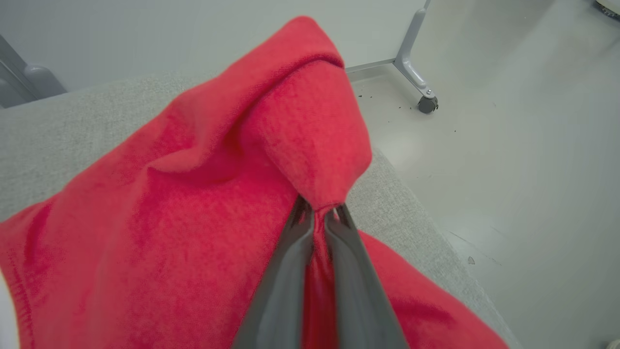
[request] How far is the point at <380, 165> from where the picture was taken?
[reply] 22.4 cm from the camera.
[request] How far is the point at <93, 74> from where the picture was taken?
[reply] 45.5 cm from the camera.
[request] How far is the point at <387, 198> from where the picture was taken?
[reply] 20.2 cm from the camera.
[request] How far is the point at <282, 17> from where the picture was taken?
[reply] 54.5 cm from the camera.
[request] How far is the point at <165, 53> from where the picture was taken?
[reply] 49.1 cm from the camera.
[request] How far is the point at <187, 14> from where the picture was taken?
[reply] 45.7 cm from the camera.
